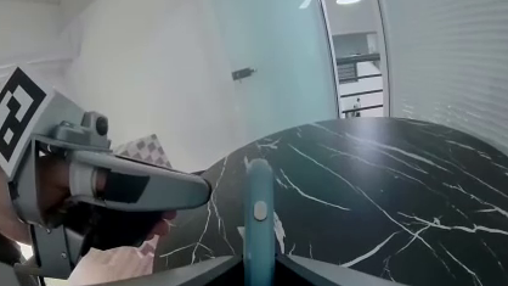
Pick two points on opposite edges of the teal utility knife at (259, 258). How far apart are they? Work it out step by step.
True span ≈ 1.6 cm
Edge pixels: (244, 258), (275, 258)
Apparent span = 275 - 244 = 31 px
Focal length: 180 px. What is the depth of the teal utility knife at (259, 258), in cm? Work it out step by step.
Distance = focal length × true span / apparent span = 180 × 1.6 / 31 = 9.3 cm
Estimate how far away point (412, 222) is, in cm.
21.0
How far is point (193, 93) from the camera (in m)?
1.684
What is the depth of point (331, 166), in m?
0.399
